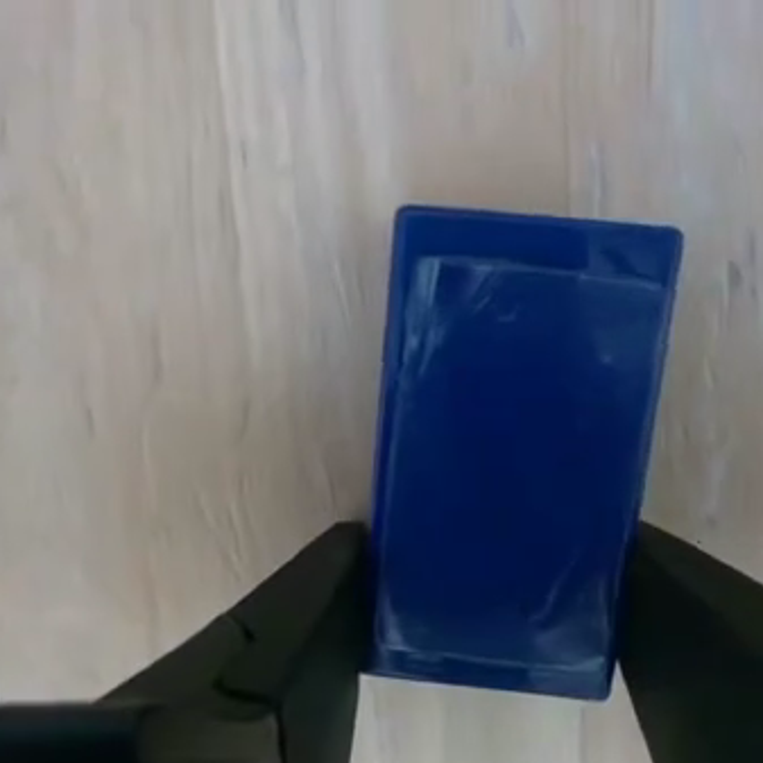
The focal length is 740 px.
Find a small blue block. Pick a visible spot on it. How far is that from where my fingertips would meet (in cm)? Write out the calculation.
Where the fingertips would meet: pixel (481, 543), depth ≈ 11.0 cm
Small blue block: pixel (530, 297), depth ≈ 8.3 cm
Forward = object depth - fingertip depth = 8.3 - 11.0 = -2.7 cm
Right of the fingertips ≈ 0.3 cm
Down from the fingertips ≈ -3.2 cm
Straight-line distance = √(forward² + right² + down²) = √((-2.7)² + 0.3² + (-3.2)²) = 4.2 cm
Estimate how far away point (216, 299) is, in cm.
9.4
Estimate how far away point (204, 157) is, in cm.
9.0
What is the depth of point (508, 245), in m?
0.08
